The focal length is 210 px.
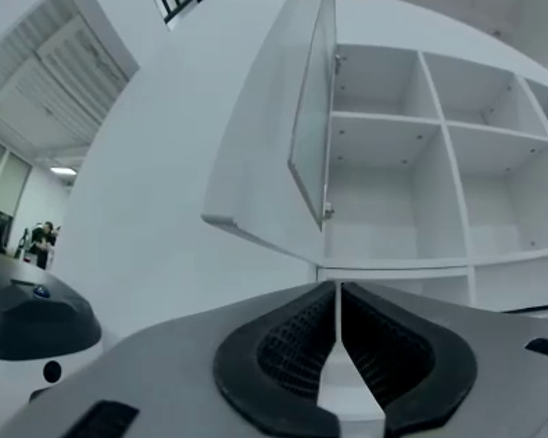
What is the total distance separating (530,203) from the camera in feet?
1.093

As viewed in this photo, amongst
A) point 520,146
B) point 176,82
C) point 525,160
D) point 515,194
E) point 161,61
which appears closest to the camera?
point 520,146

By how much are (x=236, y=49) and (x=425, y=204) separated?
1199 millimetres

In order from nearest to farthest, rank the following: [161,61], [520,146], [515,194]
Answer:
[520,146] → [515,194] → [161,61]

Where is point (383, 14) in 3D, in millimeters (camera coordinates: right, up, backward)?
(605, 1289, -802)

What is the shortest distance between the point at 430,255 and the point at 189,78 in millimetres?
1288

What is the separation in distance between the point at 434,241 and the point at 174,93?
124.8 cm

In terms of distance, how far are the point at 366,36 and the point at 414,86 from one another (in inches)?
24.26

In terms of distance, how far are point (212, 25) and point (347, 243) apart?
1659 millimetres

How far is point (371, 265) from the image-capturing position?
312mm

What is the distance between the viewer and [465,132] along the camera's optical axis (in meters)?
0.328

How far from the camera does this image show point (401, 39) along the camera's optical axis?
70.1cm

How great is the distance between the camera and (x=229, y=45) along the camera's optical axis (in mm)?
981

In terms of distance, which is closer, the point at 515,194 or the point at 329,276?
the point at 329,276

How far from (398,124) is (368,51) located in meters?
0.315

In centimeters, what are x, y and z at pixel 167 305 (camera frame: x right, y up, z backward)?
(-33.3, -26.7, -64.3)

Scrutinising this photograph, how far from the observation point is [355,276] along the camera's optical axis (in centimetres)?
31.8

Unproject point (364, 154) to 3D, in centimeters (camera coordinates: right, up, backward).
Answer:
(24.6, 17.8, -52.2)

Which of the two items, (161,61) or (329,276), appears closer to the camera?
(329,276)

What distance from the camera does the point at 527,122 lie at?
290 millimetres

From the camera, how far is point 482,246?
1.421 feet

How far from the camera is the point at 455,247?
0.305 meters

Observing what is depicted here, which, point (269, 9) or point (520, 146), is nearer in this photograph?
point (520, 146)
